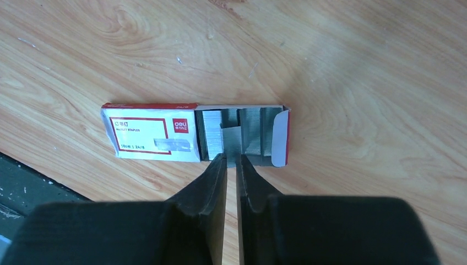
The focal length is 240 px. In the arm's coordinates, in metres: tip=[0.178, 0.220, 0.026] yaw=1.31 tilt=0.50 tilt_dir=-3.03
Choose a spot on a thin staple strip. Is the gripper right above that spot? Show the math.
Thin staple strip: at (231, 138)
Where the gripper would land: (232, 154)
Gap right in the picture ~ 0.000 m
Gap up in the picture ~ 0.012 m
Picture right, in the arm's axes = (cos(yaw), sin(yaw)) = (cos(1.31), sin(1.31)) = (0.258, 0.966)
Picture up, in the arm's axes = (-sin(yaw), cos(yaw)) = (-0.966, 0.258)
Move = gap right * picture right + gap up * picture up = 0.000 * (0.258, 0.966) + 0.012 * (-0.966, 0.258) = (-0.012, 0.003) m
Goal = tip + move = (0.178, 0.220) + (-0.012, 0.003) = (0.166, 0.223) m
Distance to move = sqrt((-0.012)**2 + 0.003**2) = 0.012 m
Lined up (within 0.02 m)? 0.012 < 0.02, so yes
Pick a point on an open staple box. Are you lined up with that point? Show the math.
Open staple box: at (148, 138)
Where the gripper would land: (232, 154)
Gap right in the picture ~ -0.057 m
Gap up in the picture ~ 0.009 m
Picture right, in the arm's axes = (cos(yaw), sin(yaw)) = (cos(1.31), sin(1.31)) = (0.258, 0.966)
Picture up, in the arm's axes = (-sin(yaw), cos(yaw)) = (-0.966, 0.258)
Move = gap right * picture right + gap up * picture up = -0.057 * (0.258, 0.966) + 0.009 * (-0.966, 0.258) = (-0.023, -0.053) m
Goal = tip + move = (0.178, 0.220) + (-0.023, -0.053) = (0.155, 0.167) m
Distance to move = sqrt((-0.023)**2 + (-0.053)**2) = 0.058 m
Lined up (within 0.02 m)? 0.058 >= 0.02, so no
